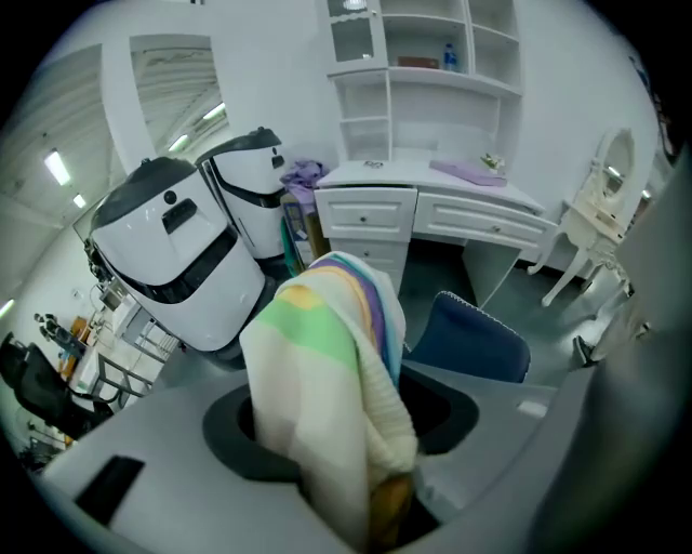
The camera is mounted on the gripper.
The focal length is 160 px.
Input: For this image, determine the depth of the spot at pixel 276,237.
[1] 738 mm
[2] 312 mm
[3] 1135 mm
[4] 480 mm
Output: [3]
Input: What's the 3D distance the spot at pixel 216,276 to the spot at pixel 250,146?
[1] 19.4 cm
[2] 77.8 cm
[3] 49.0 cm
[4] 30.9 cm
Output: [2]
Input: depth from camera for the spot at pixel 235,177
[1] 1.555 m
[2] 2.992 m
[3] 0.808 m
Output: [3]
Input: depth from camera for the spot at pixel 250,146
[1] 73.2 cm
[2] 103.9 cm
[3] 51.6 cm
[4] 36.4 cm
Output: [1]
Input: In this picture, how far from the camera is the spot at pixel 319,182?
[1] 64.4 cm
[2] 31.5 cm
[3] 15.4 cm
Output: [1]
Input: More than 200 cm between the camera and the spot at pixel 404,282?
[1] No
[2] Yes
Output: [1]
